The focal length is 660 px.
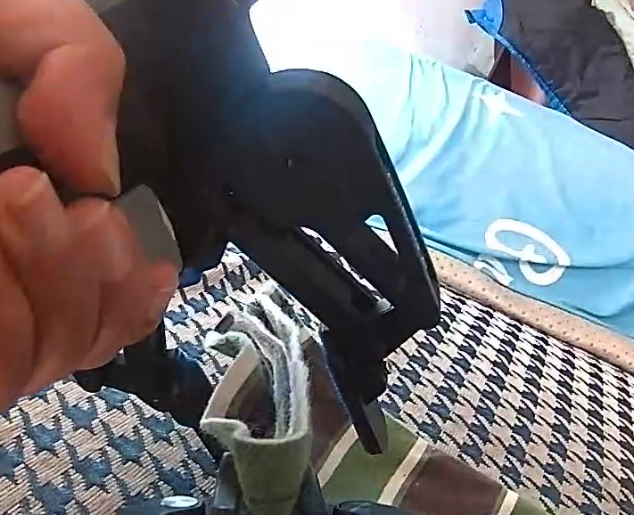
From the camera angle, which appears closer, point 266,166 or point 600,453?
point 266,166

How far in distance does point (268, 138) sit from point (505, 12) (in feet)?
4.28

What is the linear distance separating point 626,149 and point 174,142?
533mm

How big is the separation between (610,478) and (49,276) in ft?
1.14

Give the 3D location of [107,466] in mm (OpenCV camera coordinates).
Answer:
(-77, 76, 227)

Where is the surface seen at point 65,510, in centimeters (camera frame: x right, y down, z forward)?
(-8.3, 8.3, 19.8)

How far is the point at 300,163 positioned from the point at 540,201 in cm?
43.9

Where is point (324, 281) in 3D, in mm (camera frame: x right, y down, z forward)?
(2, 7, 208)

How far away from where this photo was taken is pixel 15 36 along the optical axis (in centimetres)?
11.5

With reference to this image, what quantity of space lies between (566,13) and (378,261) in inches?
52.61

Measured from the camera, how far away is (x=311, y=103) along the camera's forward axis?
17.8 cm

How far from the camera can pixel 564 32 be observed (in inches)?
51.54

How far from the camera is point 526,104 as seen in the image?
0.60 metres

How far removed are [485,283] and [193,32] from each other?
43.7 centimetres

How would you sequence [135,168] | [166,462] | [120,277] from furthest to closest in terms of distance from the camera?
[166,462] > [135,168] > [120,277]

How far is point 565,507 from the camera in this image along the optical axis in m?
0.31

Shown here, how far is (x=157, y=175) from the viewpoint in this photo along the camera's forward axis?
16.9 centimetres

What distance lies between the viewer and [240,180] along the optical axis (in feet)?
0.62

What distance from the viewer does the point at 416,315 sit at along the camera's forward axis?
20.9cm

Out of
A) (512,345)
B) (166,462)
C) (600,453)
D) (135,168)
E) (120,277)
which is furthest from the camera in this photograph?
(512,345)

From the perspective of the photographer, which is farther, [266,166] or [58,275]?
[266,166]

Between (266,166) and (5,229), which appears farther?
(266,166)

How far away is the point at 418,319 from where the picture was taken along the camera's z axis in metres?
0.21
